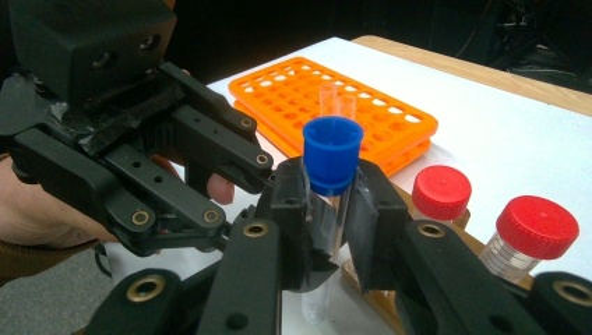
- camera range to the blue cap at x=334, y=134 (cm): 7.3
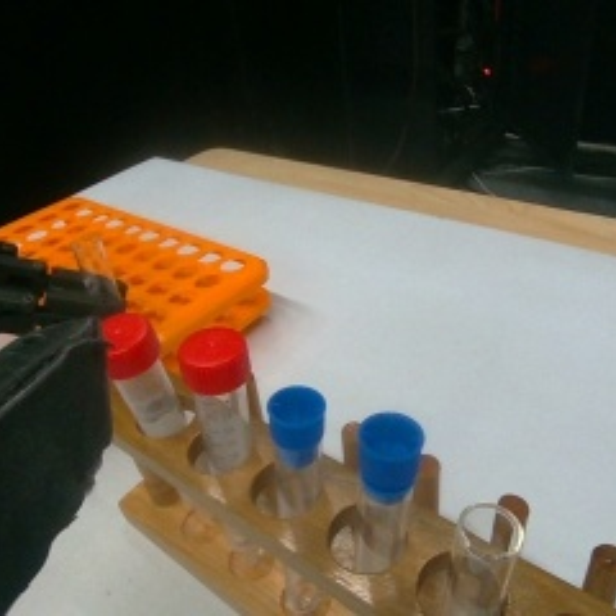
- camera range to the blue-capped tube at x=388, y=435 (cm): 14.1
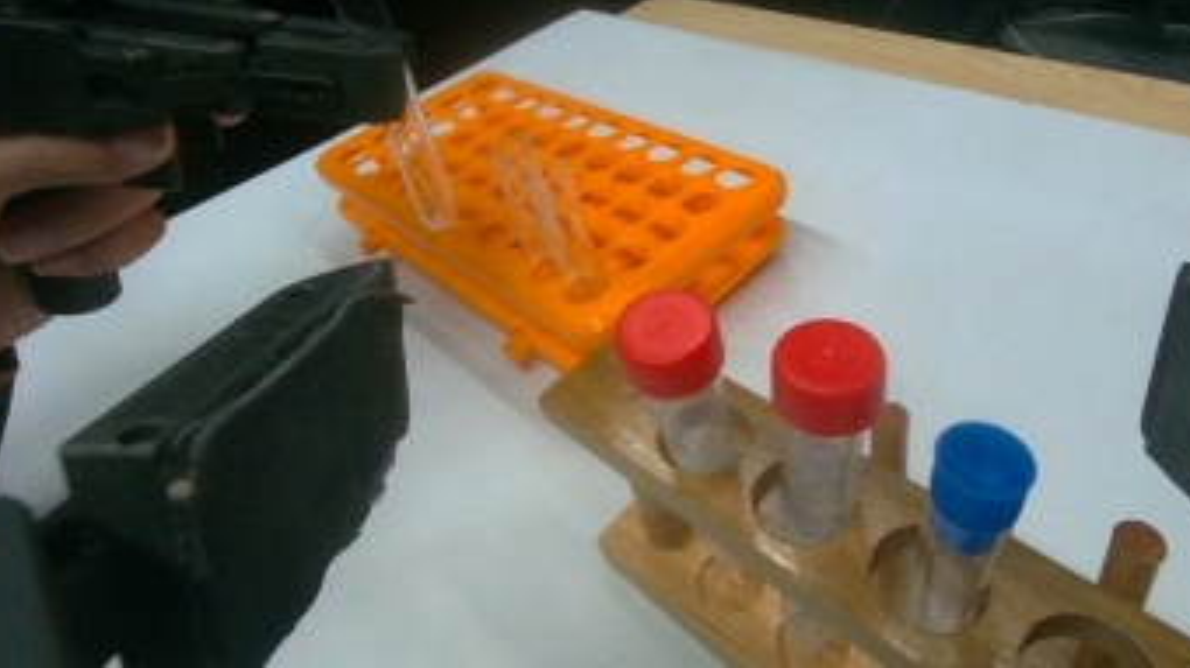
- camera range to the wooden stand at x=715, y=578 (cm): 23.0
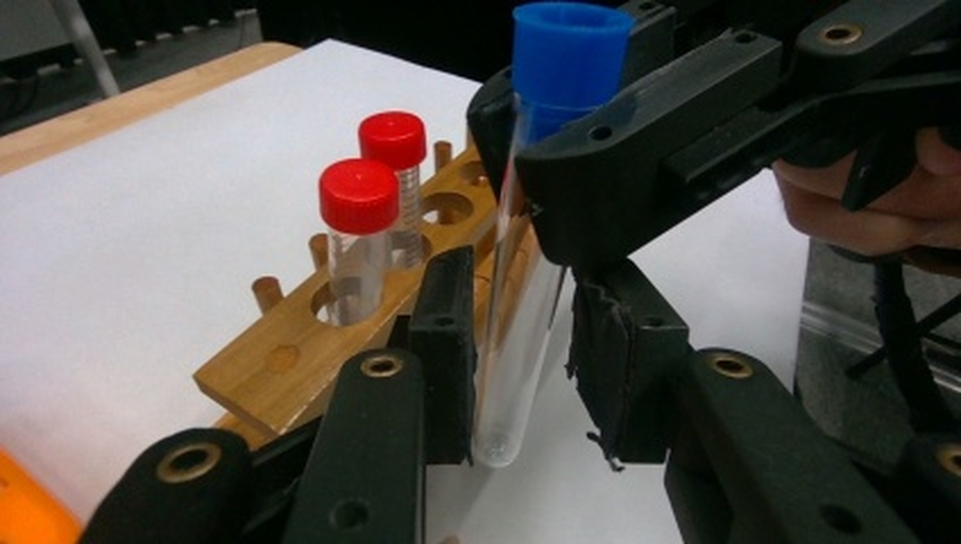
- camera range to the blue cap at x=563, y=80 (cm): 7.4
